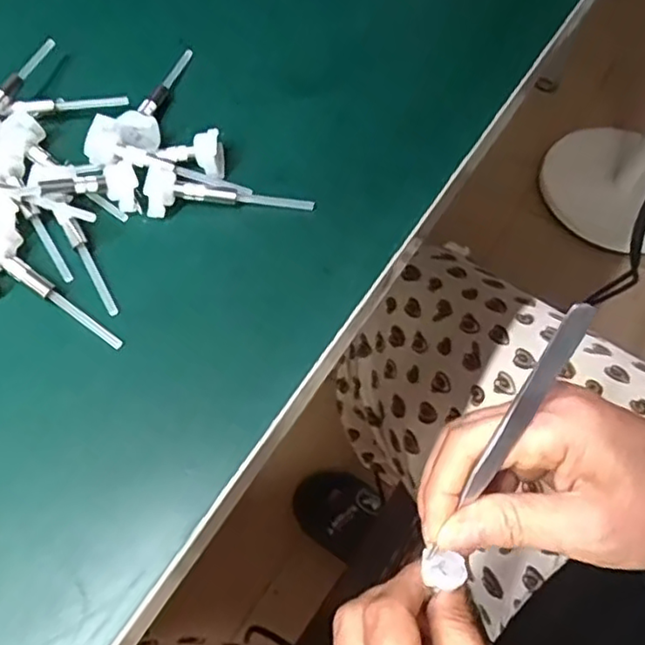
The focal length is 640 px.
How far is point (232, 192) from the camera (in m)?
0.26
